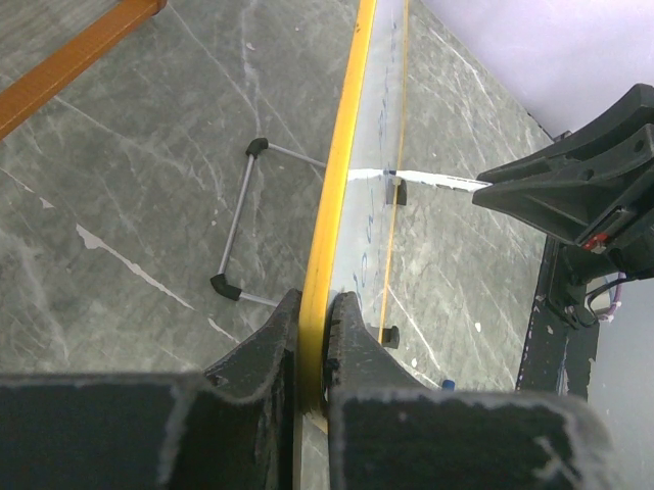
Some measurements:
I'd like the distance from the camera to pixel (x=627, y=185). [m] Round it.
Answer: approx. 0.26 metres
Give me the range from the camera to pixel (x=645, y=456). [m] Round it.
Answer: approx. 0.56 metres
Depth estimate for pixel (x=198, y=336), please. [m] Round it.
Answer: approx. 0.33 metres
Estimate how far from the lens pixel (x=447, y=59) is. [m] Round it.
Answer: approx. 0.64 metres
